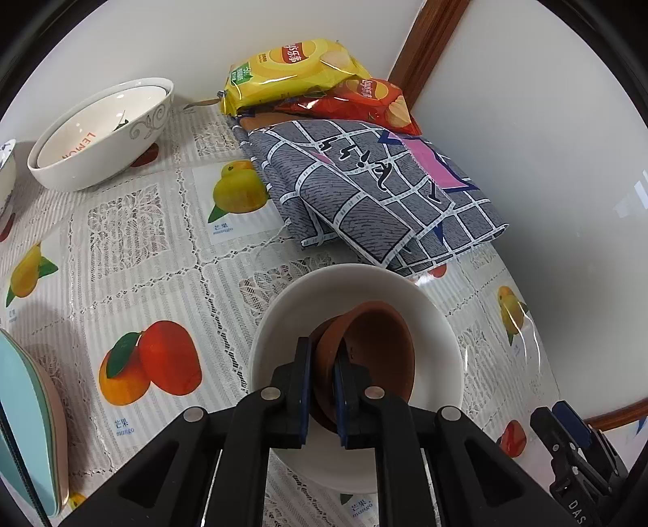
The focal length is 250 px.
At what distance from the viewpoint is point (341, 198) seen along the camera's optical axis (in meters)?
0.16

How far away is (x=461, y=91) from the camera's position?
0.31 meters

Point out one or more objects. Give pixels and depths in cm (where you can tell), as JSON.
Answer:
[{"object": "blue-patterned bowl", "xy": [6, 170]}, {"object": "white bowl", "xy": [365, 280], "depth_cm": 14.1}, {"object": "brown bowl", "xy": [385, 349], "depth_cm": 13.1}, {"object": "folded grey cloth", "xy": [365, 183]}]

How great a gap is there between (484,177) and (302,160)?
391mm

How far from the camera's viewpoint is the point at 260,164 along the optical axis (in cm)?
21.7

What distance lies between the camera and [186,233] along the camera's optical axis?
18.1 centimetres

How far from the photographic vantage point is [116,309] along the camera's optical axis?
5.47 inches

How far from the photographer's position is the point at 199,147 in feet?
0.75

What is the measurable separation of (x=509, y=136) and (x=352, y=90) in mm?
286

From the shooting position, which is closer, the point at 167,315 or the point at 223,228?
the point at 167,315

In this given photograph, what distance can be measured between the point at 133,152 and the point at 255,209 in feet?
0.47

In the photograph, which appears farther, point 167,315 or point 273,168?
point 273,168

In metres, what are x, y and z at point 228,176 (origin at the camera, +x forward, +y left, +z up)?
(0.211, 0.087, 0.100)

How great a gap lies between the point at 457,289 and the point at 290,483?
9.14 inches

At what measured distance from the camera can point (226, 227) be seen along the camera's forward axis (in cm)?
19.4

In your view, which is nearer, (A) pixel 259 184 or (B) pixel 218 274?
(B) pixel 218 274

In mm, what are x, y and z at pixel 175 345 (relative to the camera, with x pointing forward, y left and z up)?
(144, 97, -42)

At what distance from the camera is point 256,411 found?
0.07 meters
